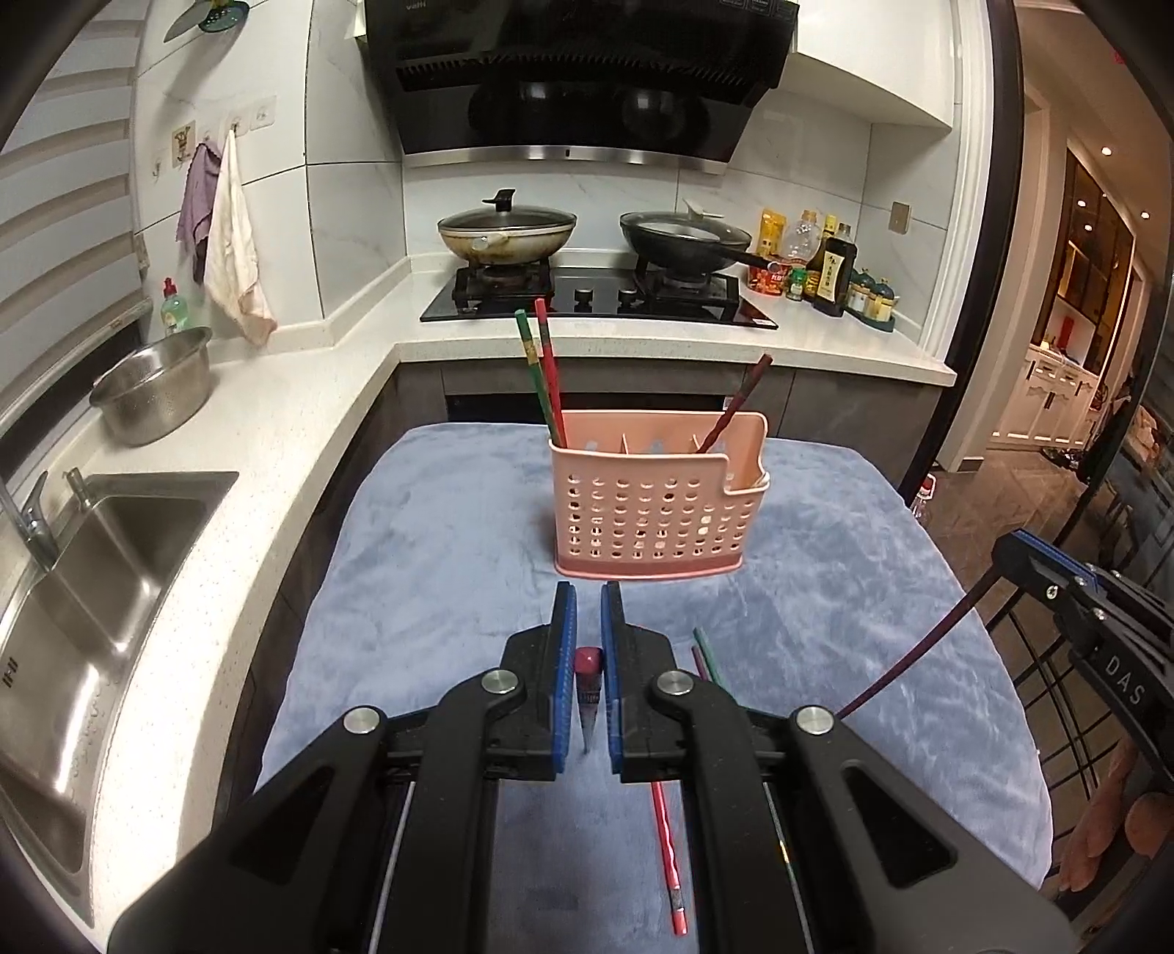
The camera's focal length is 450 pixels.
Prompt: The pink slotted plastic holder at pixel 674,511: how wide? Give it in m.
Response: 0.176 meters

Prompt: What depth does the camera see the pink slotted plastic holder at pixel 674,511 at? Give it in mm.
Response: 366 millimeters

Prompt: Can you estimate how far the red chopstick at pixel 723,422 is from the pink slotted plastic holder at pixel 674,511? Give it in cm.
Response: 8.3 centimeters

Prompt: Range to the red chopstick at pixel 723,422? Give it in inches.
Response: 13.7 inches

